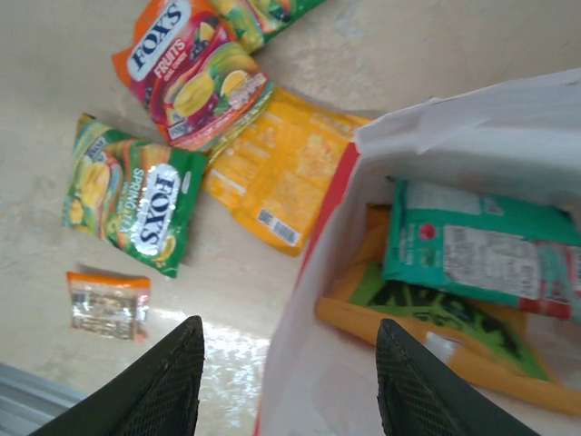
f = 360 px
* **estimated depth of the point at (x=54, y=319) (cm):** 45
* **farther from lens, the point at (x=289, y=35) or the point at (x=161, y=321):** point at (x=161, y=321)
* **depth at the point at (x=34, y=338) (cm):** 46
